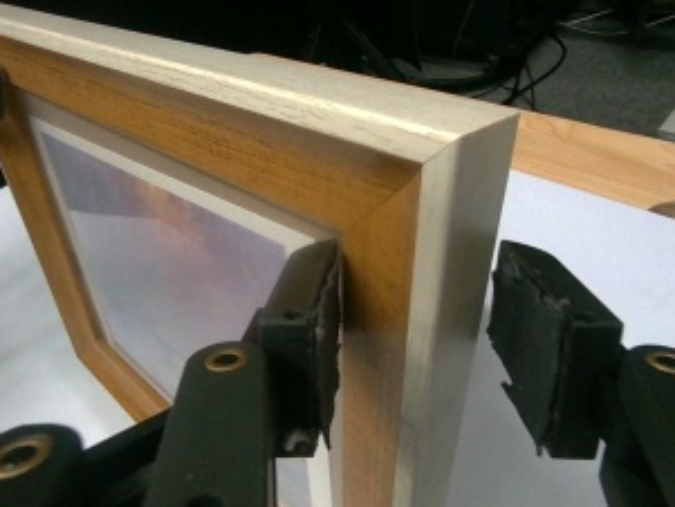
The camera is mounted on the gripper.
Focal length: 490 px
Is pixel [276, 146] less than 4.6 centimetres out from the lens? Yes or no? no
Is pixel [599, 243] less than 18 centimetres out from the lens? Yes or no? no
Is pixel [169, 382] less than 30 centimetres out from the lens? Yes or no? yes
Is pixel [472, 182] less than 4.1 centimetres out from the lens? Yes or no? no
